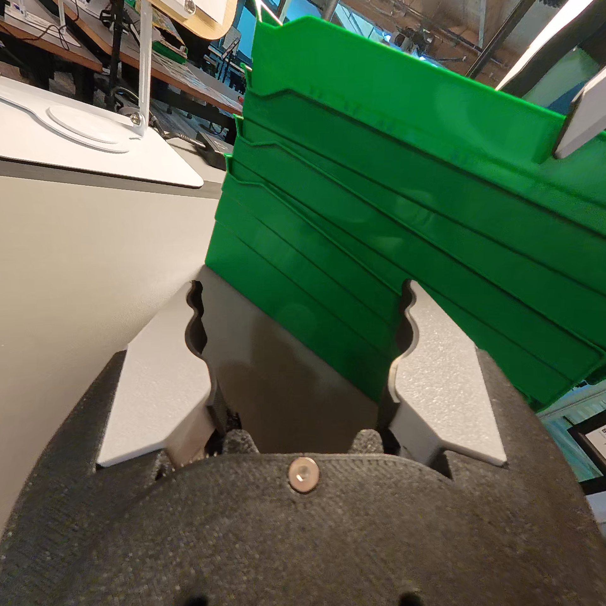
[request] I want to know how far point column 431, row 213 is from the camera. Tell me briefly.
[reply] Looking through the camera, point column 431, row 213 is about 0.157 m away.
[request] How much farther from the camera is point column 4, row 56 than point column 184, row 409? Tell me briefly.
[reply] Measured from the camera, point column 4, row 56 sits behind point column 184, row 409 by 0.866 m.
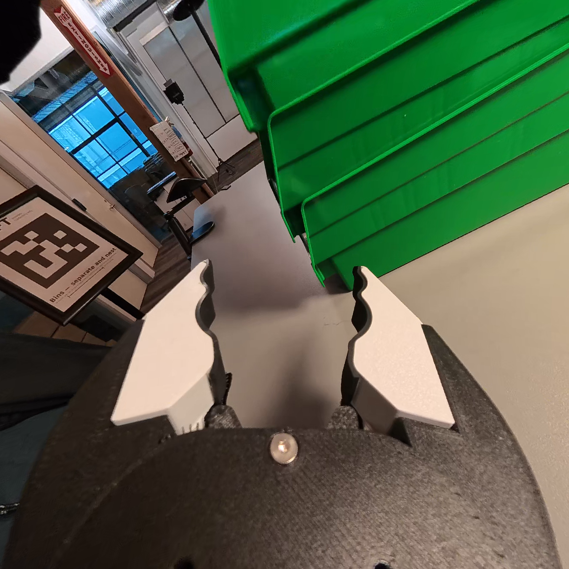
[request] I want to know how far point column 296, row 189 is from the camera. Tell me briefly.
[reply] Looking through the camera, point column 296, row 189 is about 0.144 m away.
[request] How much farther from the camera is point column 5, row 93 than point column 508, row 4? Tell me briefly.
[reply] Measured from the camera, point column 5, row 93 sits behind point column 508, row 4 by 2.772 m.
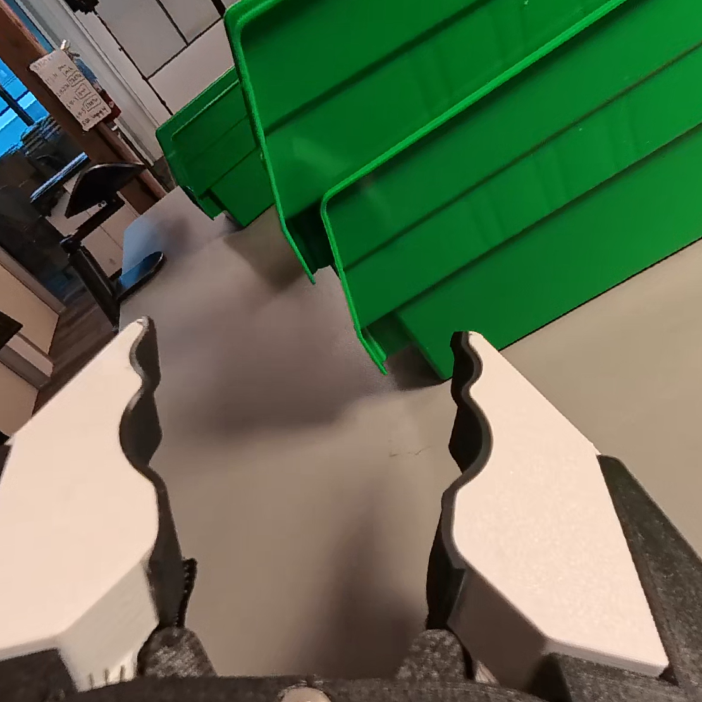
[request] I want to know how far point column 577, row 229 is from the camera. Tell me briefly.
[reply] Looking through the camera, point column 577, row 229 is about 0.189 m away.
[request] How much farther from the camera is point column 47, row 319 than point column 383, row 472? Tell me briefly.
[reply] Measured from the camera, point column 47, row 319 sits behind point column 383, row 472 by 3.606 m.
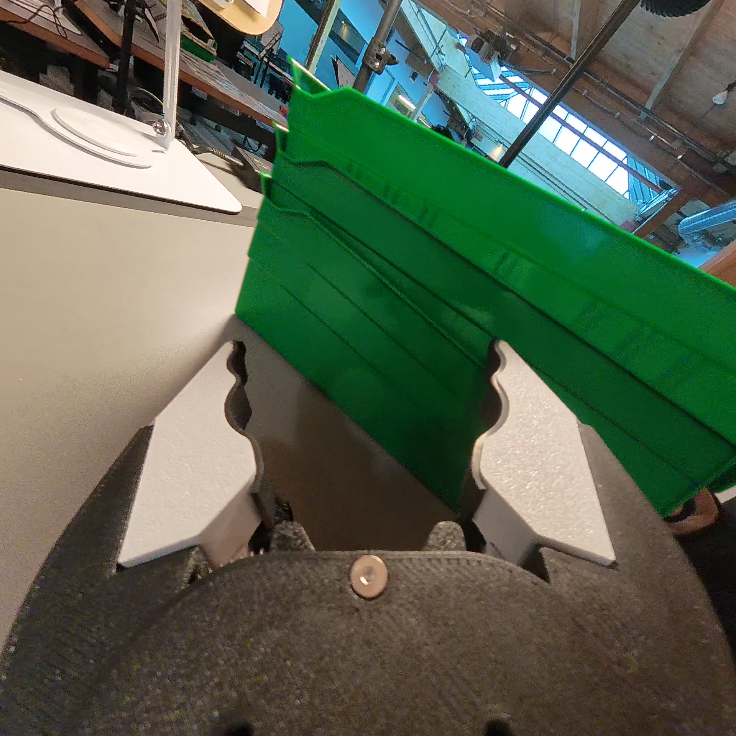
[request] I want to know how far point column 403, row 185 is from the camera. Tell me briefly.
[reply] Looking through the camera, point column 403, row 185 is about 0.149 m away.
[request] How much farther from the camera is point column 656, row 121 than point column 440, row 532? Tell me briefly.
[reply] Measured from the camera, point column 656, row 121 sits behind point column 440, row 532 by 4.082 m.
